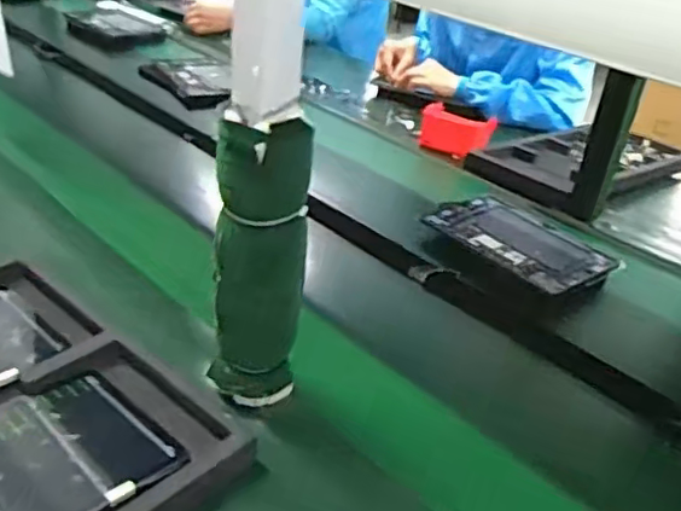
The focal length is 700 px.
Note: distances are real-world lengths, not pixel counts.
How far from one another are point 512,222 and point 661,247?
1.322 feet

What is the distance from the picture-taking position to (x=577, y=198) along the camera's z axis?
1.12m

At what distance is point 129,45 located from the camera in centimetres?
176.2

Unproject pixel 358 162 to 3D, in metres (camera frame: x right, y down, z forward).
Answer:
(0.031, -0.162, 1.248)

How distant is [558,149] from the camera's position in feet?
4.36

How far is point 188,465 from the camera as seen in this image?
0.61 meters

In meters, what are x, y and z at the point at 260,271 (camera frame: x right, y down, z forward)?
(-0.072, 0.015, 0.622)

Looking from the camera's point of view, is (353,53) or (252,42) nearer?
(252,42)

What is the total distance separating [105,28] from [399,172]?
871 mm

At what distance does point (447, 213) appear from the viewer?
1085 mm

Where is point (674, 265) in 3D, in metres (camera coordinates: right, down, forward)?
(0.606, 0.020, 1.275)

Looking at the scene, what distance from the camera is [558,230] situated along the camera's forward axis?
1.05 meters

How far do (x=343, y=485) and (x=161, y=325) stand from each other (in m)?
0.29

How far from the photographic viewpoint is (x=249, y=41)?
1.769 feet

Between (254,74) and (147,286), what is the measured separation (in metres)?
0.41

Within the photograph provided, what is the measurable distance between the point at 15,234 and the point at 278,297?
31.20 inches

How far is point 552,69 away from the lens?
1.54 metres

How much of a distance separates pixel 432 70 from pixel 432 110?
195 millimetres

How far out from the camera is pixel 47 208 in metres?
1.22
